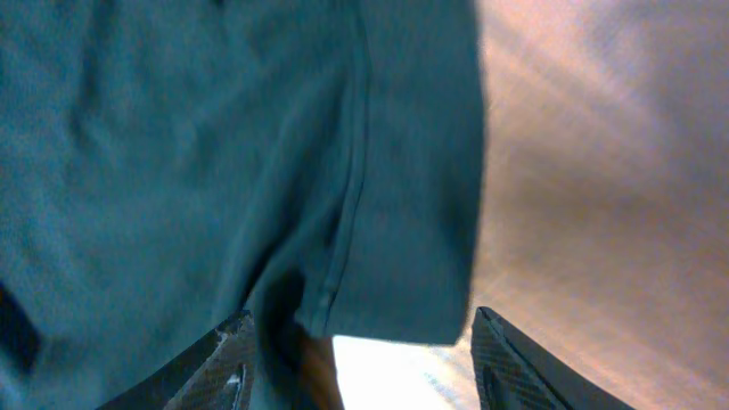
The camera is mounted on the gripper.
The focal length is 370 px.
> The gripper tips — how far from the dark cloth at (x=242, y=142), in meters? Number only.
0.155
